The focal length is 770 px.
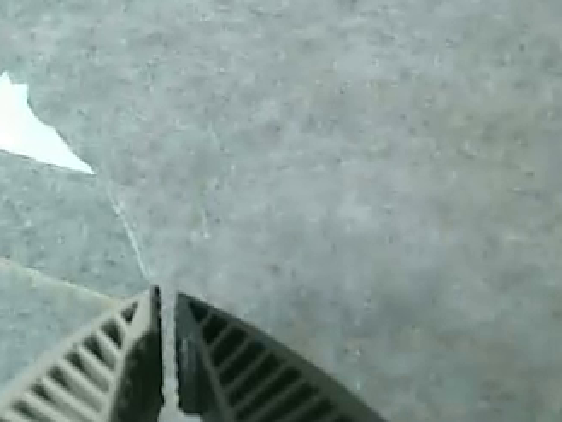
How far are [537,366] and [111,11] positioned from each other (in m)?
0.144

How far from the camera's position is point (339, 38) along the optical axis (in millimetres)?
212

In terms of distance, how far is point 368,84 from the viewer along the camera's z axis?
0.207 meters

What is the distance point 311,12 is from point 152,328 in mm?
122

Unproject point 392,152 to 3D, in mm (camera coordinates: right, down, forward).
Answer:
(28, -15, 200)

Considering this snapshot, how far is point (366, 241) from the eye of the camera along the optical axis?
192 millimetres

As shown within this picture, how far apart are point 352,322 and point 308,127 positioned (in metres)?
0.052

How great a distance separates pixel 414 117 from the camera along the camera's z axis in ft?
0.669

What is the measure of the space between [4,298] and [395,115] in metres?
0.110

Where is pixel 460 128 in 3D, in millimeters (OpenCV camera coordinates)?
(46, -21, 203)

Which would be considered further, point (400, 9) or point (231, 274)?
point (400, 9)

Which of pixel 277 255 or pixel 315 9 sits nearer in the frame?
pixel 277 255

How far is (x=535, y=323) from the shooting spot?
185mm

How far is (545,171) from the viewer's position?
199mm

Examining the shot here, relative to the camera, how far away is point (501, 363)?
182mm

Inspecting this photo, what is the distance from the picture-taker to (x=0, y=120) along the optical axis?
7.94 inches

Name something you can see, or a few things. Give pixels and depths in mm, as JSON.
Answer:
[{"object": "small white paper scrap", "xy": [24, 125], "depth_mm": 201}]
